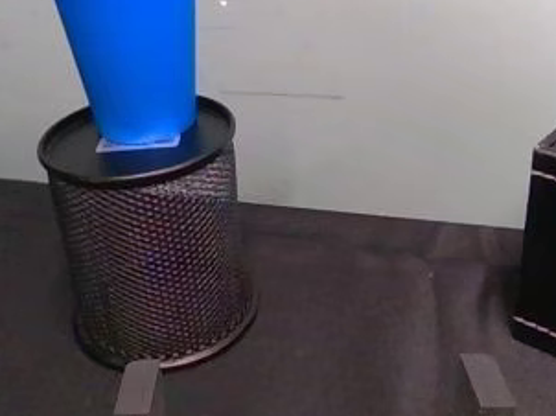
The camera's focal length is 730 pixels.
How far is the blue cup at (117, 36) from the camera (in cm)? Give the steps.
Physical span ≈ 5.1 cm
Opposite edges: (69, 43), (194, 25)
Span in the image = √((194 - 69)² + (43 - 25)²) = 126 px
Distance = focal length × physical span / span in the image = 730 × 5.1 / 126 = 29.5 cm
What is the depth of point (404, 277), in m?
0.363
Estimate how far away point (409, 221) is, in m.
0.405
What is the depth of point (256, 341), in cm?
33.2
